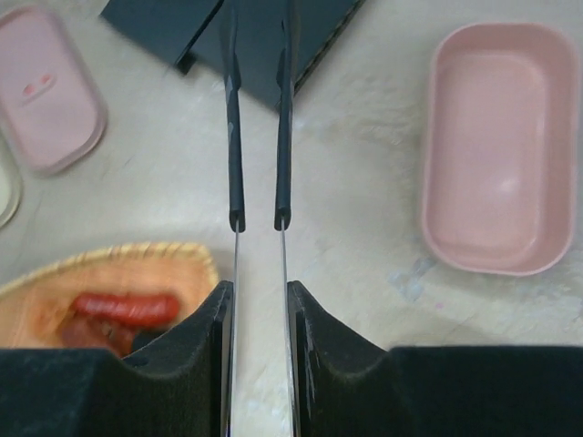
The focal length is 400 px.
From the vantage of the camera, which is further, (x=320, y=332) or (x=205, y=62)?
(x=205, y=62)

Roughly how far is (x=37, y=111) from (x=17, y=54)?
0.232 ft

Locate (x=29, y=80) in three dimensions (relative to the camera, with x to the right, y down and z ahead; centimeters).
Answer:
(-27.3, -14.4, 39.4)

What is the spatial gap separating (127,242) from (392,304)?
0.249 meters

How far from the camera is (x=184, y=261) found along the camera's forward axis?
0.327 m

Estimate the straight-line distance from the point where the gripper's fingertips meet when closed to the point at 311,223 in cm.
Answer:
20.6

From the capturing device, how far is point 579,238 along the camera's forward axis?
324 mm

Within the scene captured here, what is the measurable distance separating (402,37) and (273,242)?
21.5cm

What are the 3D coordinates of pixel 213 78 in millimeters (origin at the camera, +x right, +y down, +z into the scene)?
(-75, -134, 375)

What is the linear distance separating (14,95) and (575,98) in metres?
0.505

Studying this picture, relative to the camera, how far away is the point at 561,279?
0.322 m

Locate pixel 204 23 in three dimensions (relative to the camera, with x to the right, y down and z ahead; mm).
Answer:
(-80, -177, 355)

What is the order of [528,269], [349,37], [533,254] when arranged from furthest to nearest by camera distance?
[349,37]
[533,254]
[528,269]

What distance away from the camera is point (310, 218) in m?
0.351

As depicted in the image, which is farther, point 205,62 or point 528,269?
point 205,62

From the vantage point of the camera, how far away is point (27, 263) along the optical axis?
1.246ft

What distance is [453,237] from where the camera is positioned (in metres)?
0.331

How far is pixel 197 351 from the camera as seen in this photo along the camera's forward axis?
74 mm

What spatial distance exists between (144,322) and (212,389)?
27.7 centimetres

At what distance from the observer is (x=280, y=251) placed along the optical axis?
351mm

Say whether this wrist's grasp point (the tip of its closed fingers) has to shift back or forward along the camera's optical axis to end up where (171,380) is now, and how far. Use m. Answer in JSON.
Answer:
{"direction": "back", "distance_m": 0.103}

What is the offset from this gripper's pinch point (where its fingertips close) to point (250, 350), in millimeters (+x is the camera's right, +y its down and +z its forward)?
(-25, 89, 198)

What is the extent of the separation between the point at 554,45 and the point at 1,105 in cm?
50.9

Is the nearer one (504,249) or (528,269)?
(528,269)

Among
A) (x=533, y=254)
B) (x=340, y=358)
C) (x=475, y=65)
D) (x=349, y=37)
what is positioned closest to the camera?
(x=340, y=358)

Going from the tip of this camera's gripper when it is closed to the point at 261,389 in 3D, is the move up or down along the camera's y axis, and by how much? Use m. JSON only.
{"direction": "down", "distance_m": 0.121}

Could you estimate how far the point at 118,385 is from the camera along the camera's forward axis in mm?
37
